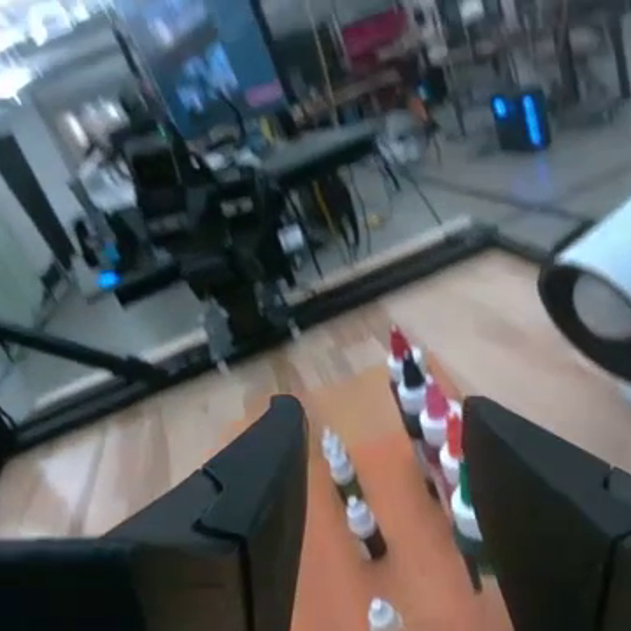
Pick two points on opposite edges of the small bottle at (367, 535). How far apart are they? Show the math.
Actual span ≈ 4.6 cm
Opposite edges: (349, 497), (379, 559)
Apparent span = √((379 - 349)² + (559 - 497)²) = 69 px
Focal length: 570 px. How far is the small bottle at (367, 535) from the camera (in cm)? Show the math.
Distance from the camera = focal length · actual span / apparent span = 570 · 4.6 / 69 = 38.0 cm
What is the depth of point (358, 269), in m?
0.886
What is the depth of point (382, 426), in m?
0.511
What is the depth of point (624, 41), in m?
4.411
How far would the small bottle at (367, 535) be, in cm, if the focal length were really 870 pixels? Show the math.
Distance from the camera = focal length · actual span / apparent span = 870 · 4.6 / 69 = 58.0 cm
